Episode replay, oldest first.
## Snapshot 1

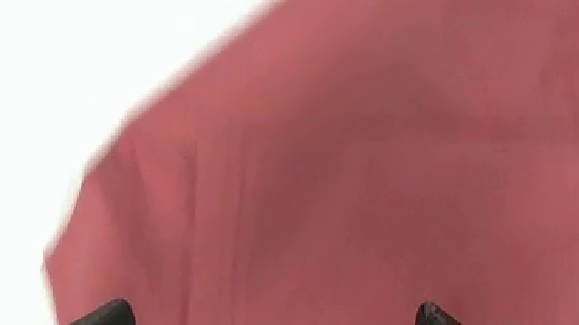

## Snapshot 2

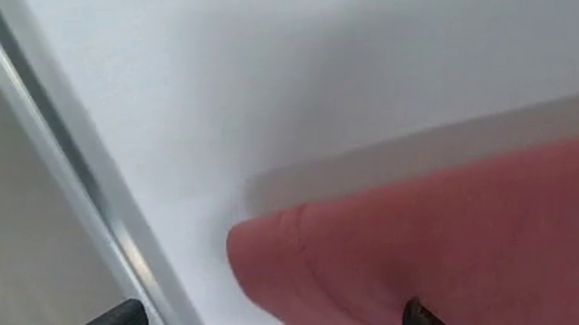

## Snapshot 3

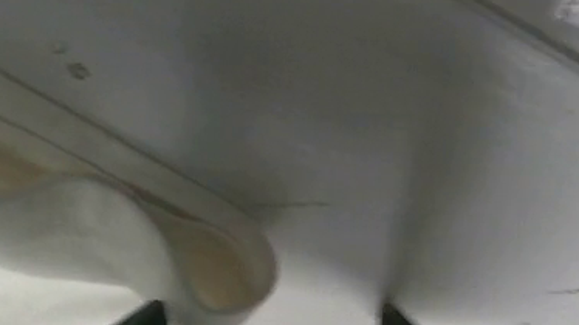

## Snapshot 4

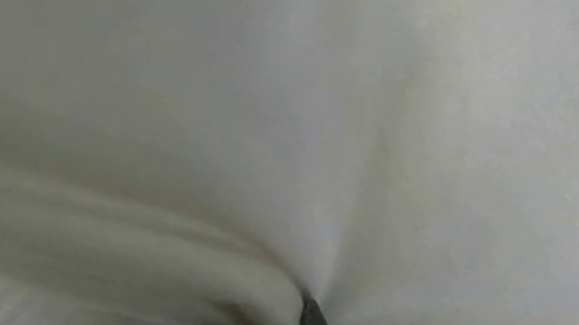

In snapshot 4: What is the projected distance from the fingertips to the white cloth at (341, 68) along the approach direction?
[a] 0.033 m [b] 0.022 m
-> [a] 0.033 m
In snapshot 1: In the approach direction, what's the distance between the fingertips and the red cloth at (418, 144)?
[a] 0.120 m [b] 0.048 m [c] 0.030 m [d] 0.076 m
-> [a] 0.120 m
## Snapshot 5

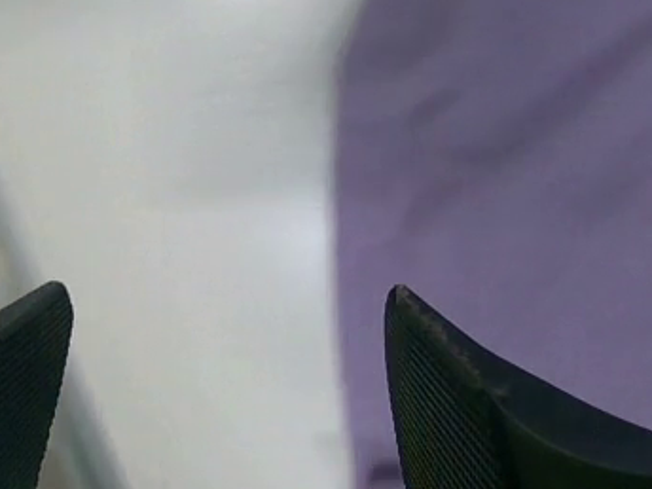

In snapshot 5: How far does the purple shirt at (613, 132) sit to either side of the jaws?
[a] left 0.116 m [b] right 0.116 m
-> [b] right 0.116 m
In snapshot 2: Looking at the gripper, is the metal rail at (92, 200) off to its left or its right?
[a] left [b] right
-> [a] left
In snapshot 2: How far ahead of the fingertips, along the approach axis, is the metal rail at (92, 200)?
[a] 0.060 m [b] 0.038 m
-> [a] 0.060 m
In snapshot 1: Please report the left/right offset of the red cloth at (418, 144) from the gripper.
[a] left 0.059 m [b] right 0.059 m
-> [b] right 0.059 m
